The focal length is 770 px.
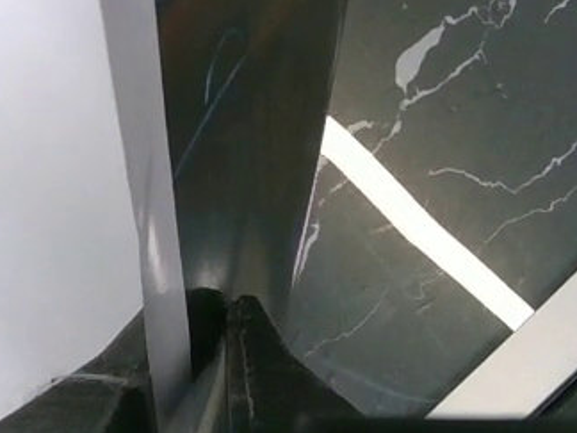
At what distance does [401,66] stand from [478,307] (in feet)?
0.300

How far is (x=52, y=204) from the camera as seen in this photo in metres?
0.277

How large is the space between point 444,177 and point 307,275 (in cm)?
6.1

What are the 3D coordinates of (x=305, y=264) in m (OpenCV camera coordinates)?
(0.006, 0.018, 0.282)

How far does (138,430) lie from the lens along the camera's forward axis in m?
0.088

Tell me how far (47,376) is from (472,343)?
0.157 meters

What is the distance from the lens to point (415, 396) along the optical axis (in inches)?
11.28

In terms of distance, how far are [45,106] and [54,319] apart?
78mm

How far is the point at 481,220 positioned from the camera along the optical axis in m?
0.285

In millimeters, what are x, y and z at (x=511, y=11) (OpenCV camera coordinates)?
(79, -73, 282)

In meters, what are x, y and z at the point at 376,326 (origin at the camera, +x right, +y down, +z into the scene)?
(0.032, 0.040, 0.285)

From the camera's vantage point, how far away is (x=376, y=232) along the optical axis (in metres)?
0.284

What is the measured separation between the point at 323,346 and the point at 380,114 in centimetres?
8.7

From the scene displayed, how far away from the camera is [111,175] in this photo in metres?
0.278

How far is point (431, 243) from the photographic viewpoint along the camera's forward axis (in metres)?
0.285

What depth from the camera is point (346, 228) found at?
0.929 ft

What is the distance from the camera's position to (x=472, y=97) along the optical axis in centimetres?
28.3
